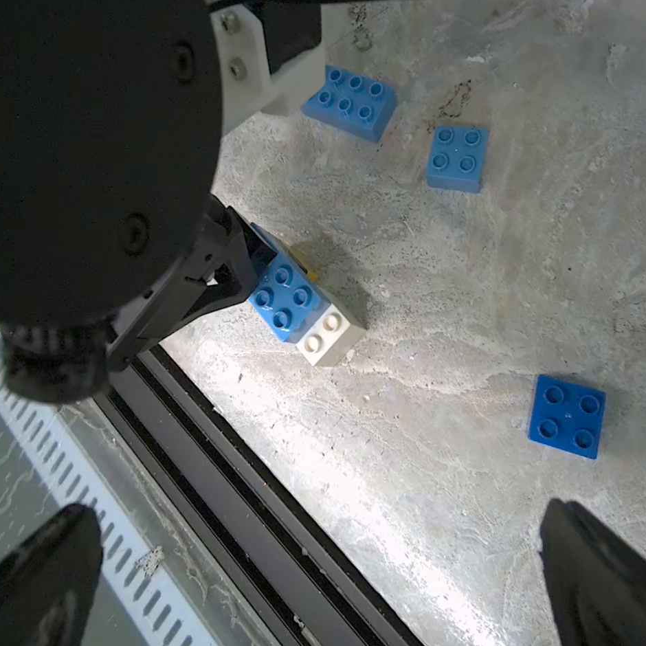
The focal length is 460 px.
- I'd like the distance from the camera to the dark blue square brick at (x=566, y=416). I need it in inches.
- The depth is 9.3 in.
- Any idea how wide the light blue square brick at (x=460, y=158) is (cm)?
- It measures about 3.0 cm.
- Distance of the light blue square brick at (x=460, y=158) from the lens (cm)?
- It's roughly 27.4 cm from the lens.
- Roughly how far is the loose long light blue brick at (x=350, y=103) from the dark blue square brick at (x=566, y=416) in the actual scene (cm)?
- Around 21.0 cm, point to point.
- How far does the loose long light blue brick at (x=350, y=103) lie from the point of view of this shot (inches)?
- It's 11.9 in away.
